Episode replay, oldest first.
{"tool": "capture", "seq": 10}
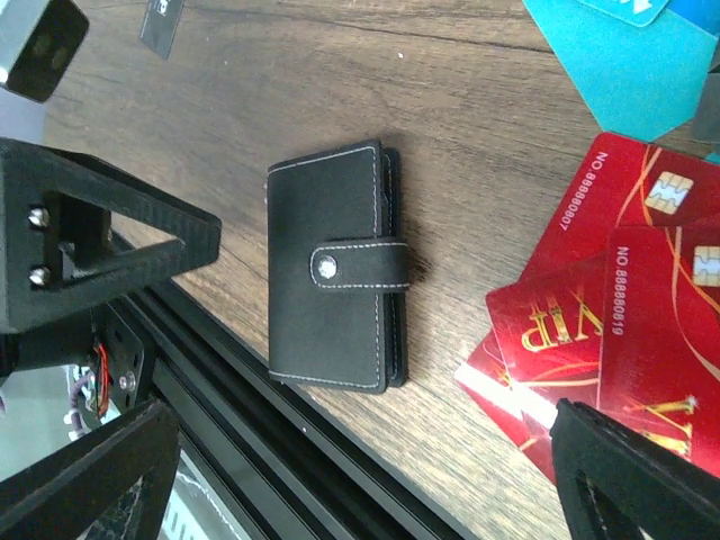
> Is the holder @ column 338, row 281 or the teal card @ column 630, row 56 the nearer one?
the teal card
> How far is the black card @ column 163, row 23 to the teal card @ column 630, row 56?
approx. 324 mm
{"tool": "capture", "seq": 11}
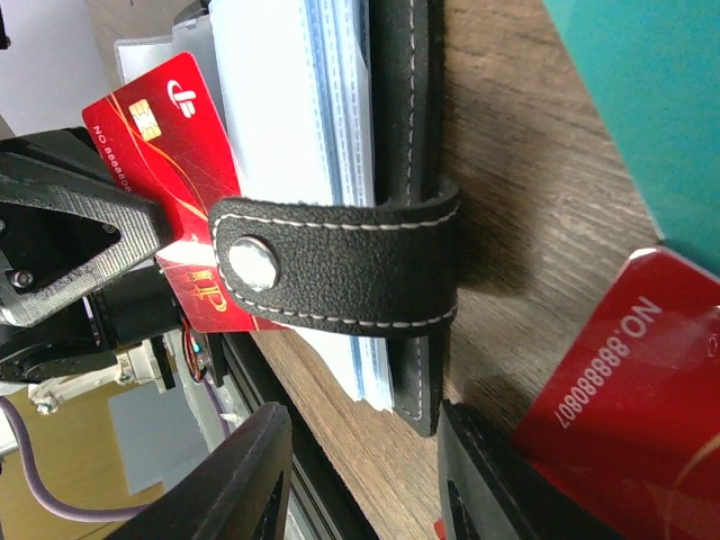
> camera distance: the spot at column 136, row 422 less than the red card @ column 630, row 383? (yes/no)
no
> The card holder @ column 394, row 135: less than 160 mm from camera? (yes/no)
yes
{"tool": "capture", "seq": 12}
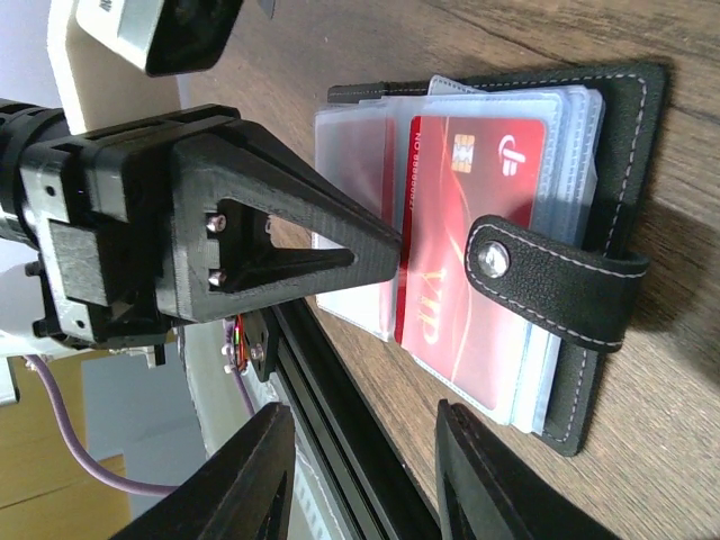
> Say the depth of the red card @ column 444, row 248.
approx. 145 mm
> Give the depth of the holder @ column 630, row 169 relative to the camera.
approx. 100 mm
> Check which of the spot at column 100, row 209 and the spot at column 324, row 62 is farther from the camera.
the spot at column 324, row 62
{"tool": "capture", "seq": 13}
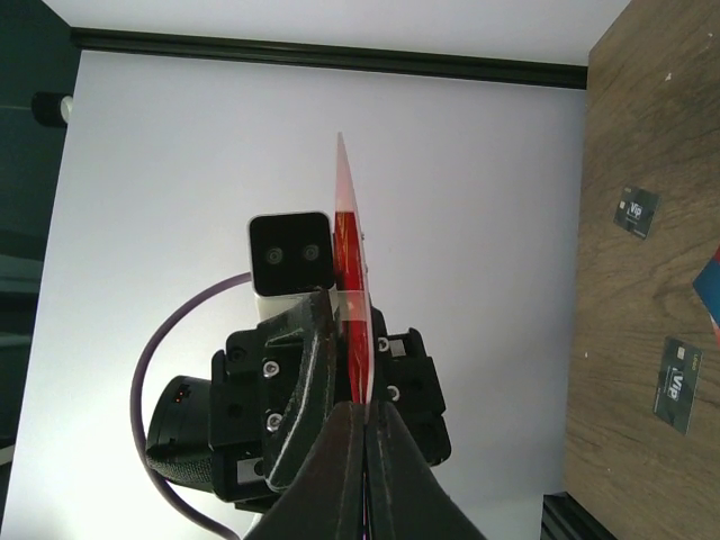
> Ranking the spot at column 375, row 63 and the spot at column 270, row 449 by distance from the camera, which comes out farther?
the spot at column 375, row 63
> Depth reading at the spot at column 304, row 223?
approx. 229 mm
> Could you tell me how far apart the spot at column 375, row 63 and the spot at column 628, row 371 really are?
approx. 635 mm
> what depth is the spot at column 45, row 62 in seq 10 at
approx. 180 mm
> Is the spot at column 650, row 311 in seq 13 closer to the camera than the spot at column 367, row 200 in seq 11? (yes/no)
no
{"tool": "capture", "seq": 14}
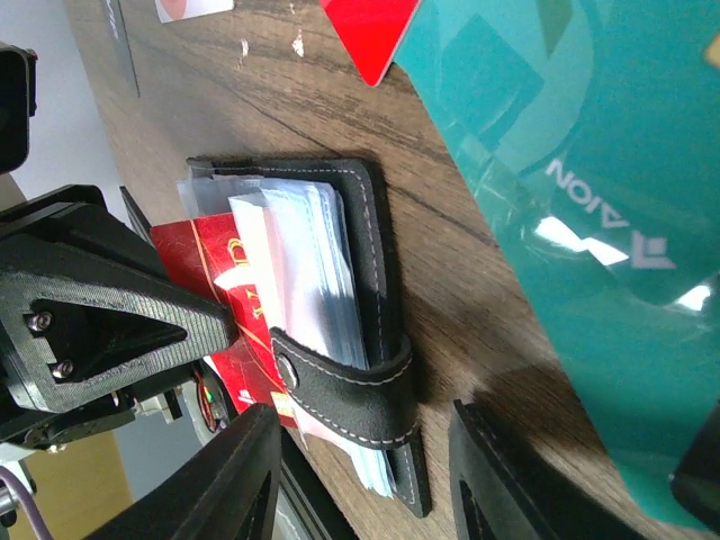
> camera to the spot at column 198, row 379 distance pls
approx. 411 mm
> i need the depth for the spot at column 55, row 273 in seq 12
approx. 132 mm
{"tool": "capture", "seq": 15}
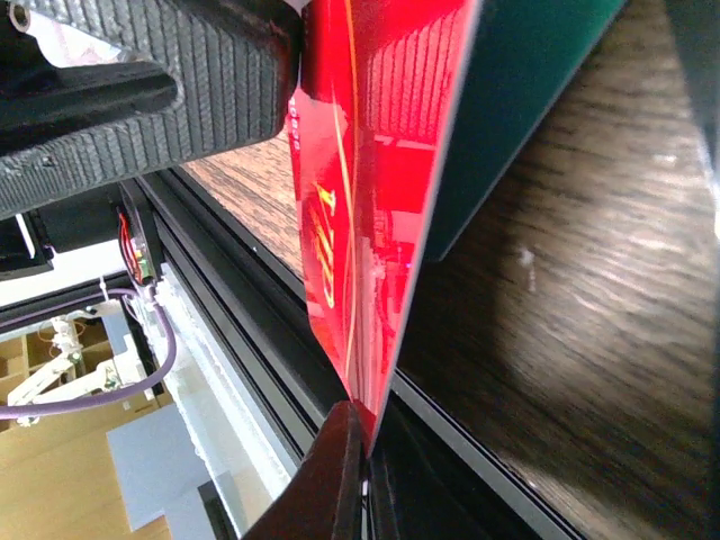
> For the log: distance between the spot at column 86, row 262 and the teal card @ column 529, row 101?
approx. 749 mm
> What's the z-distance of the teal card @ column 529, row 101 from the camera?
approx. 46 mm
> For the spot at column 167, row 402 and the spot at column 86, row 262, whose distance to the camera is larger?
the spot at column 167, row 402
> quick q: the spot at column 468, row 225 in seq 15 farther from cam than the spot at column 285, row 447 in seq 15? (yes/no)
no
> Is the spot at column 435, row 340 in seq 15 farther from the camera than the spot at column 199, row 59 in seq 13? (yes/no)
no
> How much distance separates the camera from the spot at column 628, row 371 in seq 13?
approx. 522 mm
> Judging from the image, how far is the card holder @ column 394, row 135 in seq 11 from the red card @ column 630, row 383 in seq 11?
approx. 51 mm
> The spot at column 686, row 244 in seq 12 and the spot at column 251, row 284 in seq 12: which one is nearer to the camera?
the spot at column 686, row 244 in seq 12
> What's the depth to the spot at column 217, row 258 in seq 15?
approx. 209 mm
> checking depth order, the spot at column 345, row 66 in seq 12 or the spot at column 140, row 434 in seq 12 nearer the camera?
the spot at column 345, row 66 in seq 12
